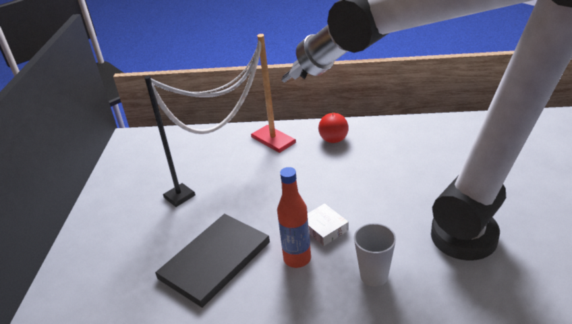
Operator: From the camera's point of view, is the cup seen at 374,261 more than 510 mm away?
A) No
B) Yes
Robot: B
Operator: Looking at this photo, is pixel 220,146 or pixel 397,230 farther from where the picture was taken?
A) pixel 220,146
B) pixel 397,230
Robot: A
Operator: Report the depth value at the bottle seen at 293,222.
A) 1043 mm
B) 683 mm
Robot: A
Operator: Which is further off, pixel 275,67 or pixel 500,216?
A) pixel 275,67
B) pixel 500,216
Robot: A
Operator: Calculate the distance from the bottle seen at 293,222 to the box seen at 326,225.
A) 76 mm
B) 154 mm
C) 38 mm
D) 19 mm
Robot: B
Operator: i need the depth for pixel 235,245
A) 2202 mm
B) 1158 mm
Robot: B
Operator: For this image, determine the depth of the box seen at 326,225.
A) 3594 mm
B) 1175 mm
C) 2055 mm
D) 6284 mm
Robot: B
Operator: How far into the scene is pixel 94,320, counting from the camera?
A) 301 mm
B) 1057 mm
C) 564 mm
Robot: B
